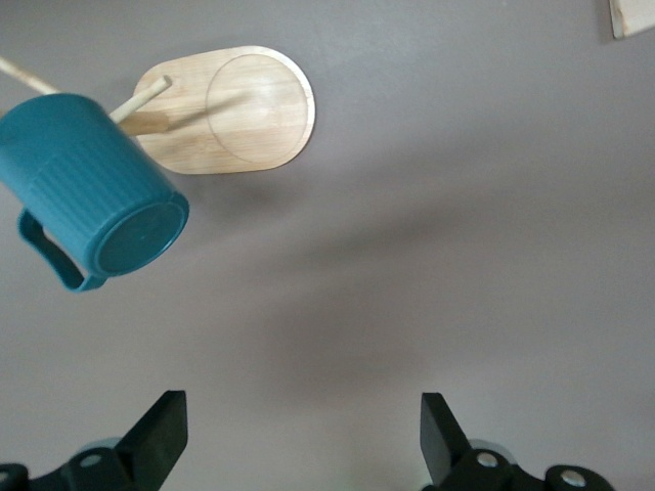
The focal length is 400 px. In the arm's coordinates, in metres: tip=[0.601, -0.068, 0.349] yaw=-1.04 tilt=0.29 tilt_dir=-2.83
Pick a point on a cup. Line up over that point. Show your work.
Cup: pixel (92, 188)
Where the gripper would land: (339, 198)
Offset right in the image ≈ -0.138 m
Offset up in the image ≈ 0.068 m
Image right, in the arm's axes = (cos(yaw), sin(yaw)) = (cos(-1.04), sin(-1.04)) = (0.506, -0.862)
Image up, in the arm's axes = (-sin(yaw), cos(yaw)) = (0.862, 0.506)
Move = offset right × image right + offset up × image up = -0.138 × (0.506, -0.862) + 0.068 × (0.862, 0.506) = (-0.011, 0.153) m
Goal = tip + move = (0.601, -0.068) + (-0.011, 0.153) = (0.590, 0.085) m
Length of the move = √((-0.011)² + 0.153²) = 0.153 m
Lined up before moving (within 0.02 m)? 0.153 ≥ 0.02, so no
